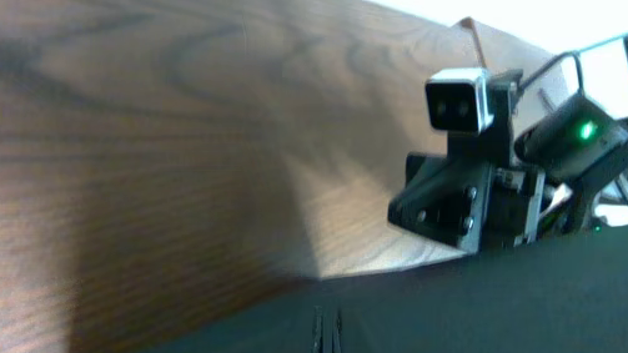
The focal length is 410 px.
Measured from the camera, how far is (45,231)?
20.9 cm

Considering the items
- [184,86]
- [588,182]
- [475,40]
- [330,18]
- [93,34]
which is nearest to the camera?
[93,34]

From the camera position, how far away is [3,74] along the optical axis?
21.0 centimetres

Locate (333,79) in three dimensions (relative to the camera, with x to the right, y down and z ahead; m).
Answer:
(0.022, -0.105, 0.440)

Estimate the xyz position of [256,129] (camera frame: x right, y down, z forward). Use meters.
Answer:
(-0.047, -0.039, 0.337)

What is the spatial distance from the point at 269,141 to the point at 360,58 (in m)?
0.21

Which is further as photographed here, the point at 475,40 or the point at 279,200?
the point at 475,40

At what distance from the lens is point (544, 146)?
1.069 feet

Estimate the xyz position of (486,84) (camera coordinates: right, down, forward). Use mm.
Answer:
(121, -65, 282)

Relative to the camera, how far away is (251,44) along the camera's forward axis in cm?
35.4

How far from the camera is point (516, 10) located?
0.97 m

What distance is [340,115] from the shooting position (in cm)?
43.6

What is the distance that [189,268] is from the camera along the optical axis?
265 millimetres

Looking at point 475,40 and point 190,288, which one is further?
point 475,40

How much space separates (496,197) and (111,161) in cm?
25.9

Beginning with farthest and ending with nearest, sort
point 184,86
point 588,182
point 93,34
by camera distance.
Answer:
point 588,182
point 184,86
point 93,34

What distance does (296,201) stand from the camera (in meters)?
0.36

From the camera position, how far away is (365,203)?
1.428 feet

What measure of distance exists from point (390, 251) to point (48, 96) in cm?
34.8

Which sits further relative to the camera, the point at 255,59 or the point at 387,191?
the point at 387,191

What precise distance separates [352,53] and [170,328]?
1.185 feet

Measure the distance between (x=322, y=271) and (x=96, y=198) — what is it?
19.8 centimetres

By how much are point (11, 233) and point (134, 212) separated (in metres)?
0.06
